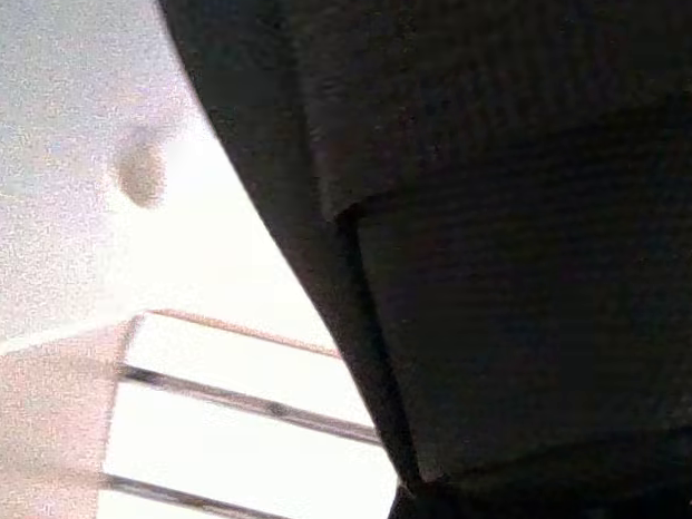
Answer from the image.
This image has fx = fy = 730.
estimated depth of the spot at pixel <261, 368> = 25.7 cm
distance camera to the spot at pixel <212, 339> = 26.0 cm
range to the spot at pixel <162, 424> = 26.5 cm
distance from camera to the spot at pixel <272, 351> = 25.6 cm
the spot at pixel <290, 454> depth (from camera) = 25.6 cm
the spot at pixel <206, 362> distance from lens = 26.1 cm
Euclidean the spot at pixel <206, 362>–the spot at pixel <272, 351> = 2.3 cm
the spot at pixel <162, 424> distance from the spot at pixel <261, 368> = 4.0 cm
